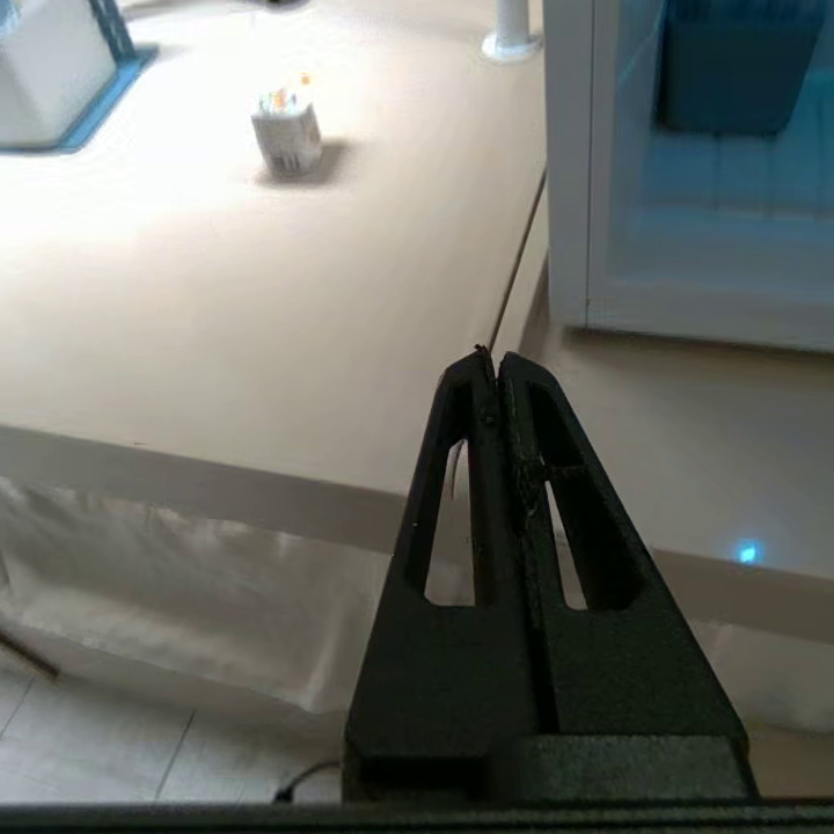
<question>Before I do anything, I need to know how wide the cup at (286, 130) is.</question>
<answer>about 49 millimetres</answer>
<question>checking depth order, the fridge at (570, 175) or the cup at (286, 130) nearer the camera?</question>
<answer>the fridge</answer>
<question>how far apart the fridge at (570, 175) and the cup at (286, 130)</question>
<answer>about 302 millimetres</answer>
